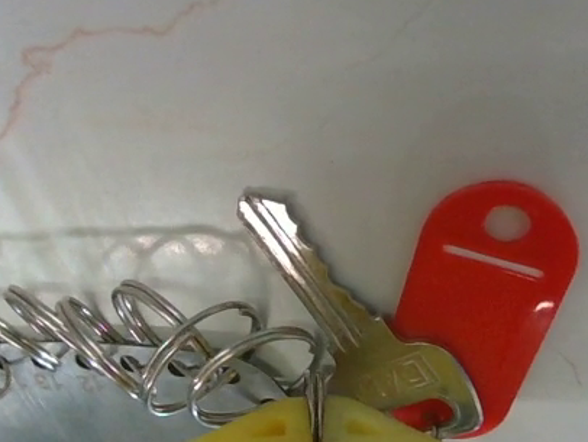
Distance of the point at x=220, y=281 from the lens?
~3.8 in.
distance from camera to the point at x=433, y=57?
~2.9 in.
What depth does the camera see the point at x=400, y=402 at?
~3.8 in.
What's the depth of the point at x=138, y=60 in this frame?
~3.2 in.
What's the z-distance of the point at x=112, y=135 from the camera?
~3.5 in.
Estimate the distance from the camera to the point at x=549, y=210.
~3.0 in.
